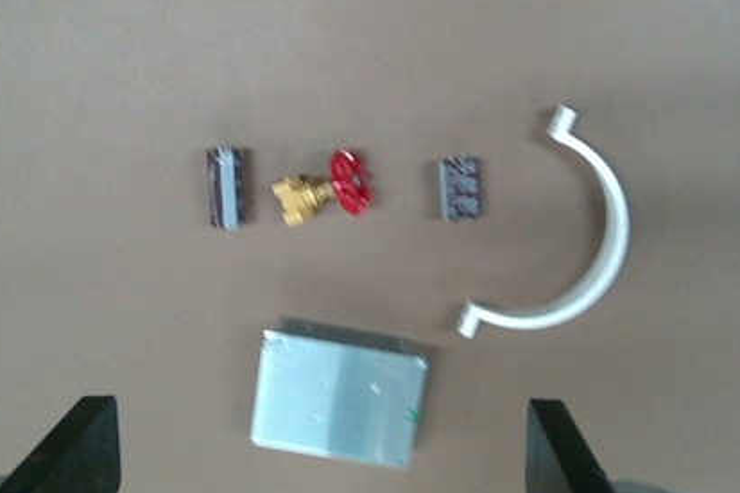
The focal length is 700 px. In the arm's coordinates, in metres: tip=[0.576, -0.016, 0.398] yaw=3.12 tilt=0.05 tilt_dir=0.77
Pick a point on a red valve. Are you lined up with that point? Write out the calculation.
Red valve: at (346, 165)
Spot straight below the gripper: (372, 187)
Gap right in the picture ≈ -0.019 m
Gap up in the picture ≈ 0.021 m
Picture right, in the arm's axes = (cos(yaw), sin(yaw)) = (cos(3.12), sin(3.12)) = (-1.000, 0.022)
Picture up, in the arm's axes = (-sin(yaw), cos(yaw)) = (-0.022, -1.000)
Move = gap right * picture right + gap up * picture up = -0.019 * (-1.000, 0.022) + 0.021 * (-0.022, -1.000) = (0.019, -0.021) m
Goal = tip + move = (0.576, -0.016) + (0.019, -0.021) = (0.595, -0.037) m
Distance to move = sqrt(0.019^2 + (-0.021)^2) = 0.028 m
Lined up (within 0.02 m)? 0.028 >= 0.02, so no
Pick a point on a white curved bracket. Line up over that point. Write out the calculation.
White curved bracket: at (601, 275)
Spot straight below the gripper: (372, 187)
Gap right in the picture ≈ 0.180 m
Gap up in the picture ≈ -0.070 m
Picture right, in the arm's axes = (cos(yaw), sin(yaw)) = (cos(3.12), sin(3.12)) = (-1.000, 0.022)
Picture up, in the arm's axes = (-sin(yaw), cos(yaw)) = (-0.022, -1.000)
Move = gap right * picture right + gap up * picture up = 0.180 * (-1.000, 0.022) + (-0.070) * (-0.022, -1.000) = (-0.178, 0.074) m
Goal = tip + move = (0.576, -0.016) + (-0.178, 0.074) = (0.398, 0.058) m
Distance to move = sqrt((-0.178)^2 + 0.074^2) = 0.193 m
Lined up before the move (within 0.02 m)? 0.193 >= 0.02, so no
